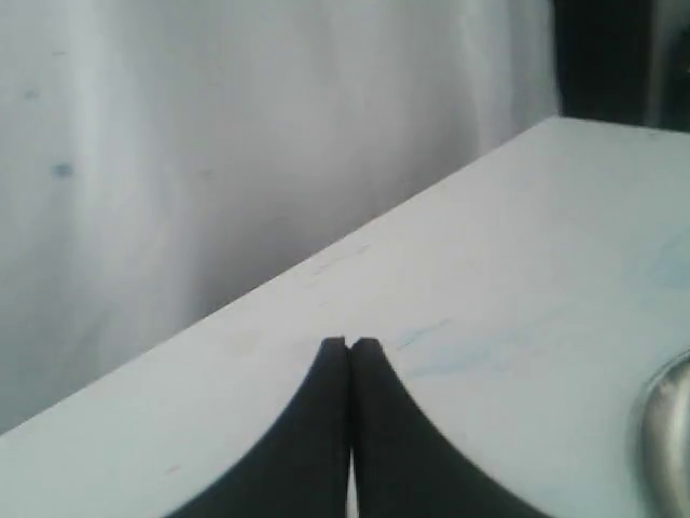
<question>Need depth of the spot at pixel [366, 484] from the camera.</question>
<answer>Around 67 millimetres.</answer>
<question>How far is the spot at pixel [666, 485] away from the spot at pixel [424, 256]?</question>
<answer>Around 286 millimetres.</answer>
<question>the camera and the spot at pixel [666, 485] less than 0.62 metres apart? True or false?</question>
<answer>True.</answer>
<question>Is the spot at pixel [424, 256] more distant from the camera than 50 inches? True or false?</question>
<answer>False.</answer>
